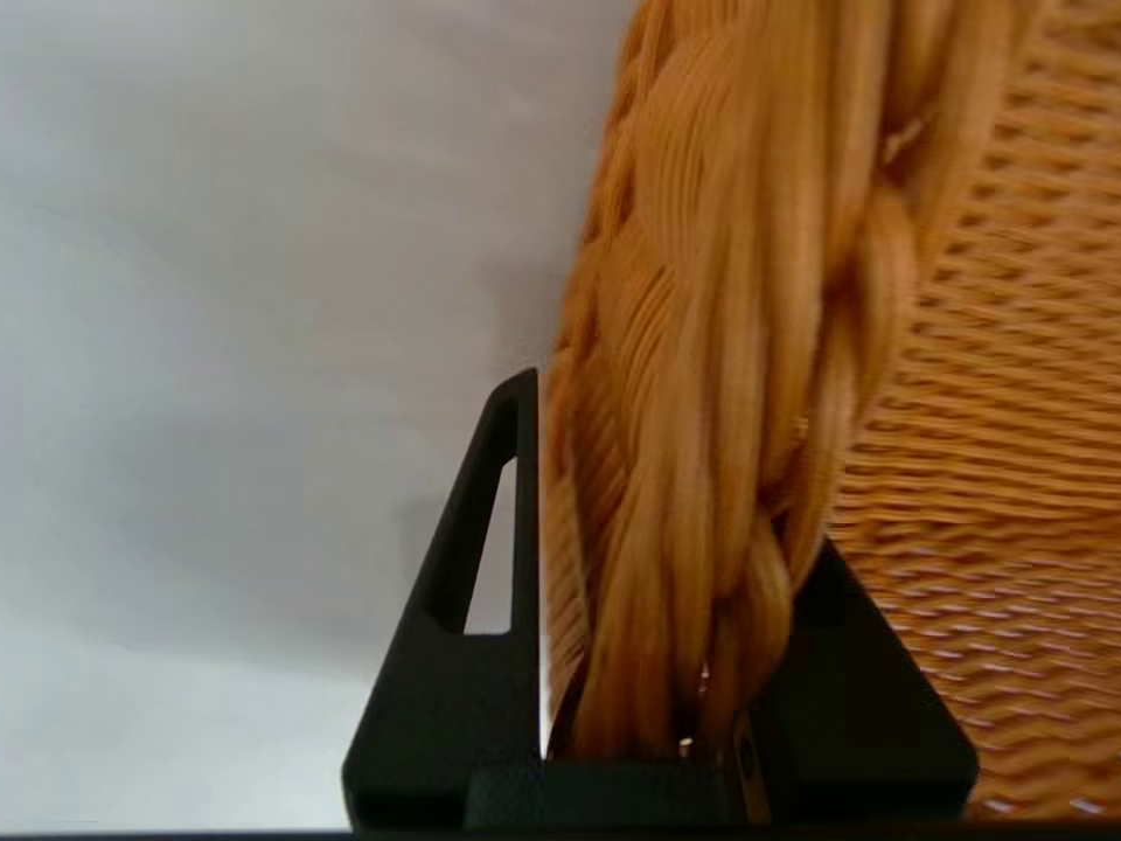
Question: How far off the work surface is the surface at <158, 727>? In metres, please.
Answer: 0.000 m

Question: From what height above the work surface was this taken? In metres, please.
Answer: 0.133 m

